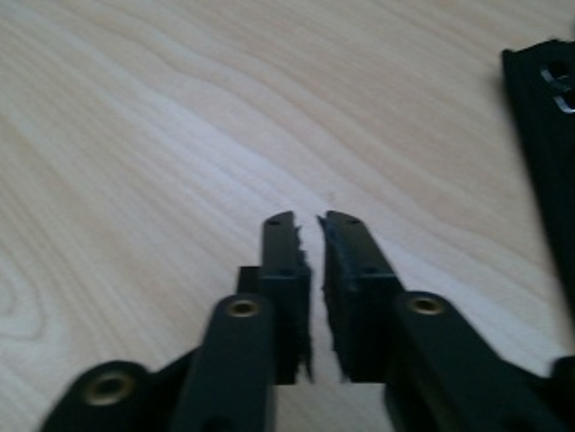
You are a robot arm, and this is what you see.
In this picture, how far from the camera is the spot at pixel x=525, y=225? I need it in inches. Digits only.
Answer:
6.0
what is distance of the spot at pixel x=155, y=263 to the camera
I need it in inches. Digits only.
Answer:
5.3
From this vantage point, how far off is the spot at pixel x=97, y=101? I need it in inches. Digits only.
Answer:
6.5
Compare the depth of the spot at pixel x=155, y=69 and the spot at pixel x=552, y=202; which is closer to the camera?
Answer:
spot at pixel x=552, y=202
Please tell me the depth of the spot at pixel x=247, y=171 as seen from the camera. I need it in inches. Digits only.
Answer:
6.1
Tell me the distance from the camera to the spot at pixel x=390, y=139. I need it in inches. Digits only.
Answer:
6.6
